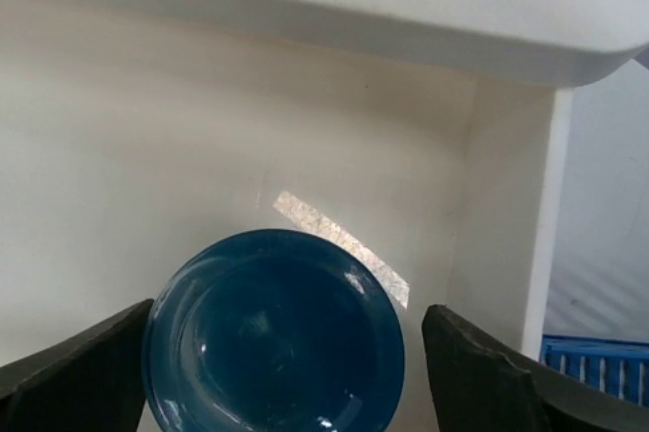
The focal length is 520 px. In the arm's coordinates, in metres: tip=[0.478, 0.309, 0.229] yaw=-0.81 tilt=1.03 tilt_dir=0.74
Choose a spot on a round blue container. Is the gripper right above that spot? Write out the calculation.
Round blue container: at (274, 356)
Spot straight below the gripper: (290, 315)
Gap right in the image ~ -0.003 m
Gap up in the image ~ -0.011 m
Image right, in the arm's axes = (cos(yaw), sin(yaw)) = (cos(-0.81), sin(-0.81)) = (0.689, -0.724)
Image up, in the arm's axes = (-sin(yaw), cos(yaw)) = (0.724, 0.689)
Move = gap right * image right + gap up * image up = -0.003 * (0.689, -0.724) + (-0.011) * (0.724, 0.689) = (-0.010, -0.005) m
Goal = tip + move = (0.478, 0.309) + (-0.010, -0.005) = (0.468, 0.304) m
Distance to move = sqrt((-0.010)**2 + (-0.005)**2) = 0.011 m
Lined up (within 0.02 m)? 0.011 < 0.02, so yes
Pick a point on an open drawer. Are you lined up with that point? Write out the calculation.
Open drawer: at (88, 170)
Spot straight below the gripper: (290, 315)
Gap right in the image ~ -0.076 m
Gap up in the image ~ 0.054 m
Image right, in the arm's axes = (cos(yaw), sin(yaw)) = (cos(-0.81), sin(-0.81)) = (0.689, -0.724)
Image up, in the arm's axes = (-sin(yaw), cos(yaw)) = (0.724, 0.689)
Move = gap right * image right + gap up * image up = -0.076 * (0.689, -0.724) + 0.054 * (0.724, 0.689) = (-0.013, 0.092) m
Goal = tip + move = (0.478, 0.309) + (-0.013, 0.092) = (0.465, 0.401) m
Distance to move = sqrt((-0.013)**2 + 0.092**2) = 0.093 m
Lined up (within 0.02 m)? 0.093 >= 0.02, so no
